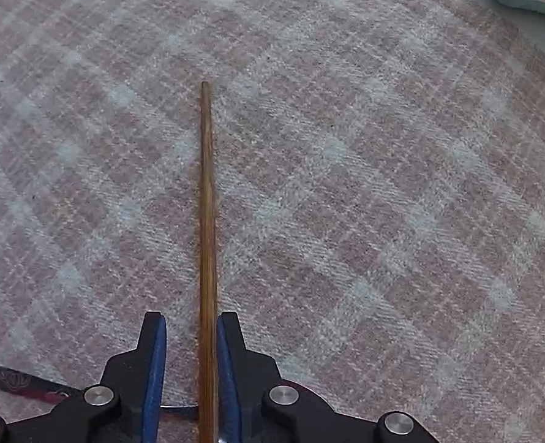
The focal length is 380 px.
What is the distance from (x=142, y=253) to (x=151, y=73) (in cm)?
9.1

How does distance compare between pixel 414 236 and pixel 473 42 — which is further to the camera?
pixel 473 42

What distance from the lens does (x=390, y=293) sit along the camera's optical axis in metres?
0.14

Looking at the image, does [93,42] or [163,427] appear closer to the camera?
[163,427]

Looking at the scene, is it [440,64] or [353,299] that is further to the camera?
[440,64]

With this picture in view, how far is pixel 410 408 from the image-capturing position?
129 mm

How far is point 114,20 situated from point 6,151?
9.9 centimetres

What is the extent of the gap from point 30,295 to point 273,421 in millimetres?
134

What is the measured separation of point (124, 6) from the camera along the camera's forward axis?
0.19 m

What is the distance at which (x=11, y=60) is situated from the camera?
18.5 cm

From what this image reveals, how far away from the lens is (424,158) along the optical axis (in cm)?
15.3

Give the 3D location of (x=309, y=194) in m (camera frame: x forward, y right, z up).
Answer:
(0.152, 0.015, 0.011)

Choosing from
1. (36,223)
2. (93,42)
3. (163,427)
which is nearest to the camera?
(163,427)

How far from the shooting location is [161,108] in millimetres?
166

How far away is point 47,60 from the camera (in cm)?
18.1

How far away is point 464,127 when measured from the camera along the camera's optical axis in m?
0.16

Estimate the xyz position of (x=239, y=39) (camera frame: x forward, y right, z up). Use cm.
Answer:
(17.4, -1.3, 9.1)

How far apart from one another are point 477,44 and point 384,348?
0.16 meters

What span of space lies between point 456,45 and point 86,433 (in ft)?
0.72

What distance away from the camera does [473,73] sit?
16.4 cm

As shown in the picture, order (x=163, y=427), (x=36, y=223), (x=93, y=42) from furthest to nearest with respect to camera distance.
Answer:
(x=93, y=42)
(x=36, y=223)
(x=163, y=427)

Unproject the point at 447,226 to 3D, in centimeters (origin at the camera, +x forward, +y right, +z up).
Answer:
(14.6, 7.4, -0.2)
